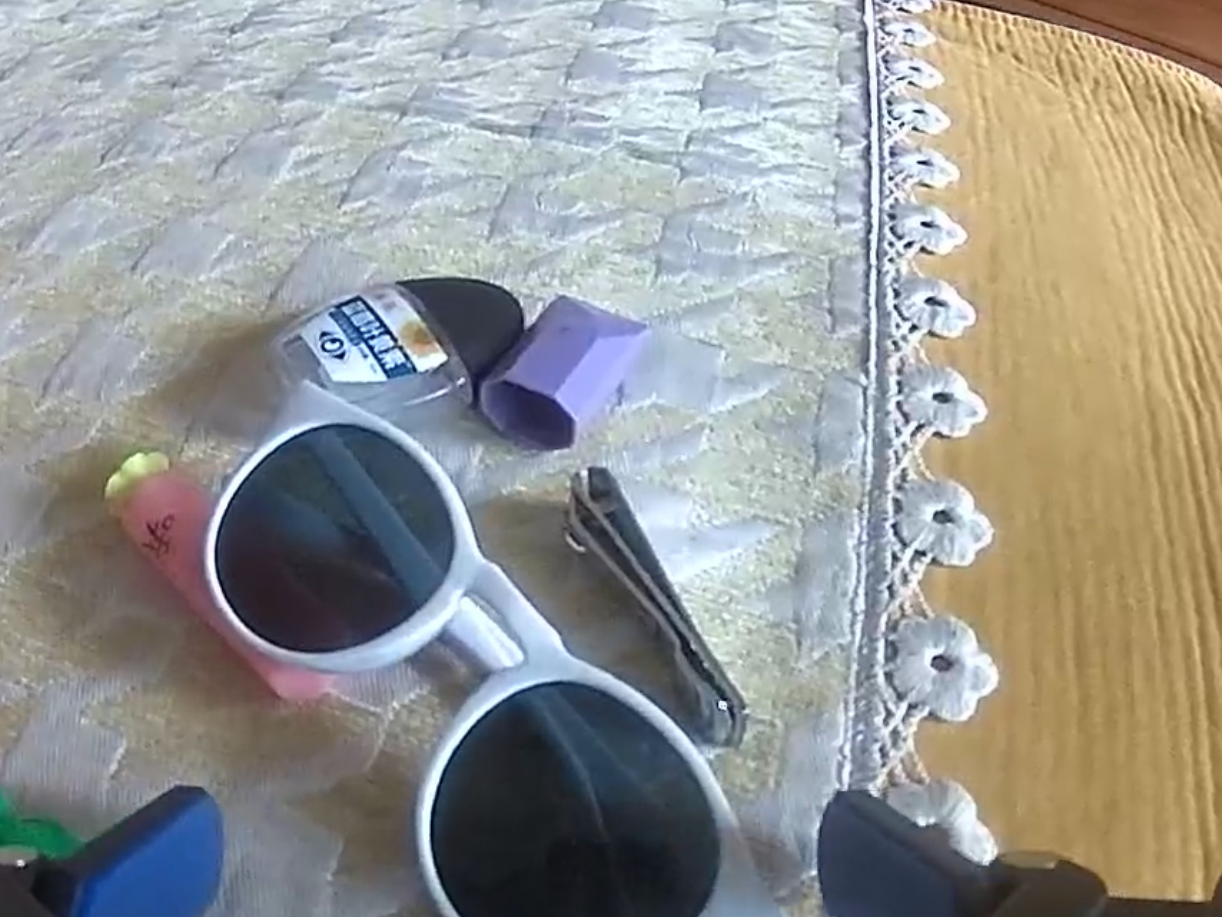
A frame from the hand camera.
If a cursor that belongs on the purple cap at 551,388 sat on the pink bottle at 162,511 instead, which way would it be off, left or right?
a: right
b: left
b

From the camera's view, does putting your hand on the left side of the purple cap at 551,388 and pushing move the purple cap at 551,388 toward the pink bottle at 162,511?
a: yes
b: no
b

